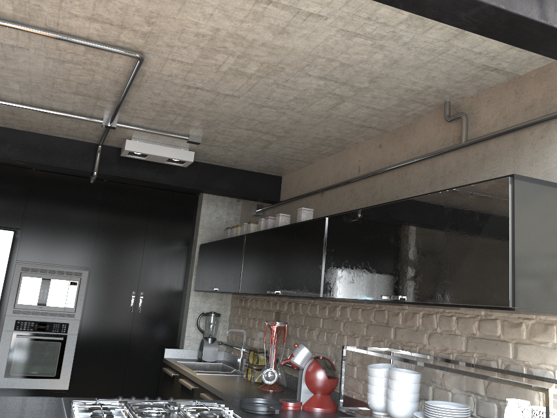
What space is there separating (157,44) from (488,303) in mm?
1626

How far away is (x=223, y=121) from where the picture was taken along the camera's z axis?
340 centimetres

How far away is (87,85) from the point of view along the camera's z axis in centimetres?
299

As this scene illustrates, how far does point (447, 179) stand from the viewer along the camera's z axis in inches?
107

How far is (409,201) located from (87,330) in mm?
3736

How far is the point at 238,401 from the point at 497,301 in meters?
1.92

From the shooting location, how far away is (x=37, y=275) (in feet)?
16.6

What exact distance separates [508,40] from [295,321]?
112 inches

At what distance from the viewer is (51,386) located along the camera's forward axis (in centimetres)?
500

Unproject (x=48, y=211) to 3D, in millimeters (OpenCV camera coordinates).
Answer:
(-2000, 17, 5141)

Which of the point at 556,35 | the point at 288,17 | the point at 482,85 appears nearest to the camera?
the point at 556,35

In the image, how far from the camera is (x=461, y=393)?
2.42 metres

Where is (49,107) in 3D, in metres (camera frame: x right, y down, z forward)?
(-1.36, -0.60, 3.45)

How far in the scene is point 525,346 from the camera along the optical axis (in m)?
2.16

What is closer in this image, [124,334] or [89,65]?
[89,65]

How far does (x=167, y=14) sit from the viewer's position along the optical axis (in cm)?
212

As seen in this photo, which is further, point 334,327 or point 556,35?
point 334,327

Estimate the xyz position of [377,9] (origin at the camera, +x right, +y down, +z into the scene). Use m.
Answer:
(0.34, -0.68, 1.93)

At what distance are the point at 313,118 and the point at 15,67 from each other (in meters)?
1.53

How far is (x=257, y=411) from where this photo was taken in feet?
9.77

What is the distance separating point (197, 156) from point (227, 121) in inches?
39.5

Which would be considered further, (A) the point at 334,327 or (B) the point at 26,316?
(B) the point at 26,316

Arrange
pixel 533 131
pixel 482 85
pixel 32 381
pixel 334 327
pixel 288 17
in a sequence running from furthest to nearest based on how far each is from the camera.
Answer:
pixel 32 381, pixel 334 327, pixel 482 85, pixel 533 131, pixel 288 17
